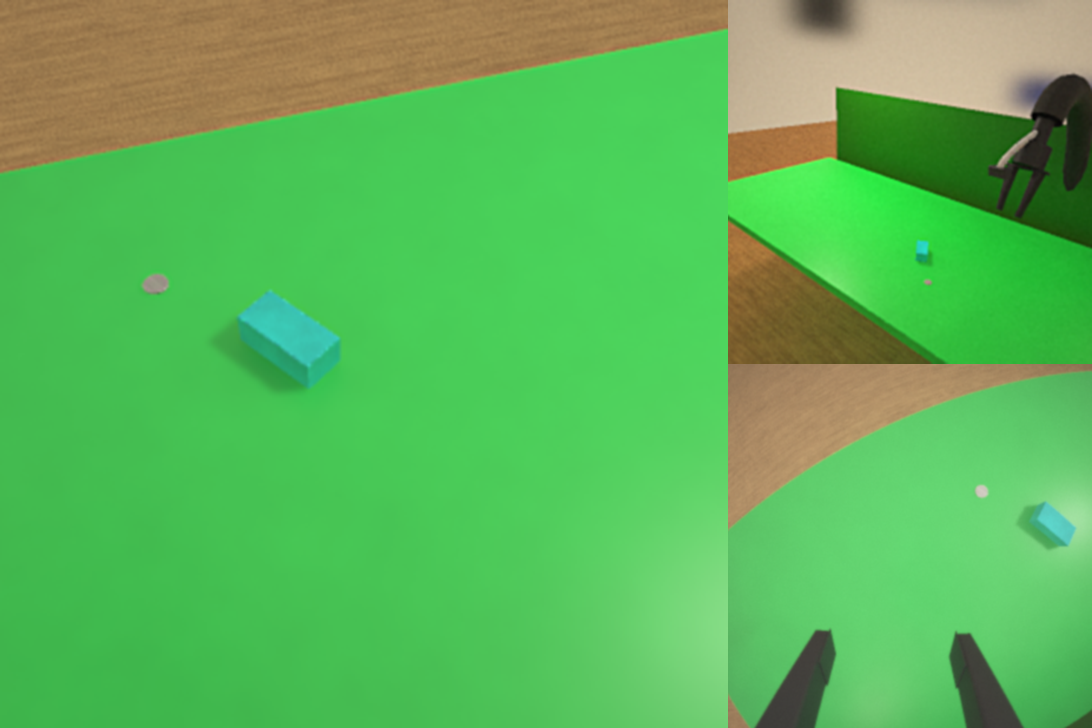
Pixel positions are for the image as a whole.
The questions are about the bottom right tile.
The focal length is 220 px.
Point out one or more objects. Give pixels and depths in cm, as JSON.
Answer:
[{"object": "coin", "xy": [981, 491], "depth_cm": 32.7}, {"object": "block", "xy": [1053, 524], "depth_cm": 29.0}]

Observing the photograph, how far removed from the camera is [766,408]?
3.661 feet

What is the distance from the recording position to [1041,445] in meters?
0.323

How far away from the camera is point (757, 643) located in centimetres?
35.2

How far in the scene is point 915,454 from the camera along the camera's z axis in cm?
33.9

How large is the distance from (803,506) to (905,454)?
7.59 inches

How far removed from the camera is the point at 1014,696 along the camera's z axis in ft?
1.019

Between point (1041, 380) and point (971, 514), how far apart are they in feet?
1.170

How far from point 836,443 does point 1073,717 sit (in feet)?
4.637

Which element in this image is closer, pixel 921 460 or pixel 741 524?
pixel 921 460

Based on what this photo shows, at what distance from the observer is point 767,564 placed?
35.4 cm

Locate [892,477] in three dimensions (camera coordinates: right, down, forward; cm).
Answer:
(-2.7, -10.8, 34.0)

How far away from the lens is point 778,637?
348mm

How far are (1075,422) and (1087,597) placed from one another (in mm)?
340

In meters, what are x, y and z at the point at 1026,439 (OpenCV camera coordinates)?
(0.206, -0.186, 0.325)

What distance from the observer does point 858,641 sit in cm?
33.6
